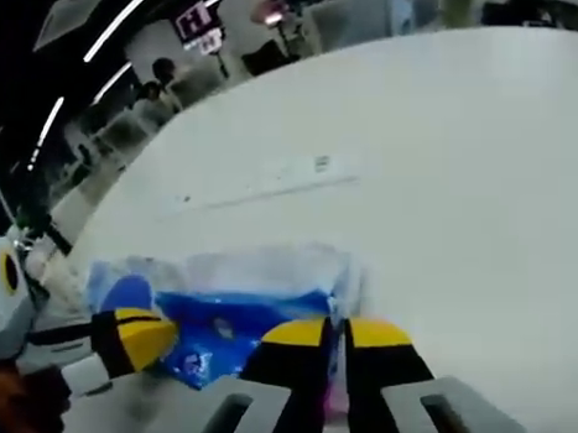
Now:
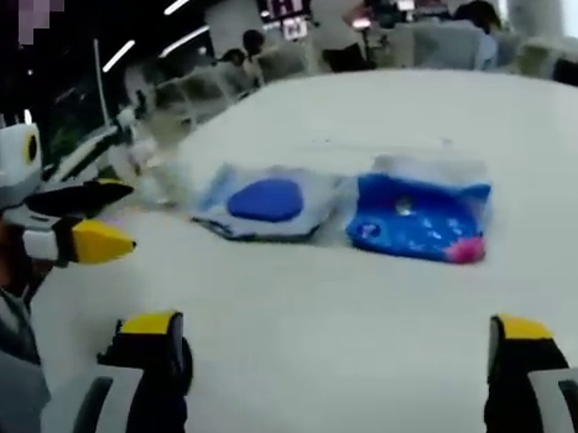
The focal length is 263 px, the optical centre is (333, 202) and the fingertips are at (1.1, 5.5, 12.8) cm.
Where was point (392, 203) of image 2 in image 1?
[212, 325]
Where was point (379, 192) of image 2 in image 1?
[190, 313]
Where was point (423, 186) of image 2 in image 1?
[235, 301]
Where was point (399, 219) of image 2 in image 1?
[225, 345]
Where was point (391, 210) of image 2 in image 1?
[215, 334]
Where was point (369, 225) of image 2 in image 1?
[191, 357]
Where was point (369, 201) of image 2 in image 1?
[188, 322]
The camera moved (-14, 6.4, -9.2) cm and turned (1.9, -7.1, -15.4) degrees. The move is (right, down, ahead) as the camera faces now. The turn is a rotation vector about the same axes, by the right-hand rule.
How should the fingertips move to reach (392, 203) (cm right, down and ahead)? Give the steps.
Match in image 1: (212, 325)
Lens distortion: too large to triangulate
Estimated depth ≈ 25.1 cm
Right of the camera ≈ 5.8 cm
Down from the camera ≈ 0.1 cm
From the fingertips = (right, down, depth) - fingertips = (5.8, 0.1, 25.1) - (1.1, 5.5, 12.8) = (4.7, -5.4, 12.3) cm
Is that point where the fingertips would close? no
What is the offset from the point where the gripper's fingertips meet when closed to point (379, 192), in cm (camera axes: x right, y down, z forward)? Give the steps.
Match in image 1: (190, 313)
Lens distortion: too large to triangulate
Estimated depth ≈ 24.8 cm
Right of the camera = (x - centre x) × depth / focal length = (379 - 333) × 24.8 / 263 = 4.3 cm
Down from the camera = (y - centre y) × depth / focal length = (192 - 202) × 24.8 / 263 = -0.9 cm
From the fingertips = (right, down, depth) - fingertips = (4.3, -0.9, 24.8) - (1.1, 5.5, 12.8) = (3.2, -6.4, 12.0) cm
Is that point where the fingertips would close? no
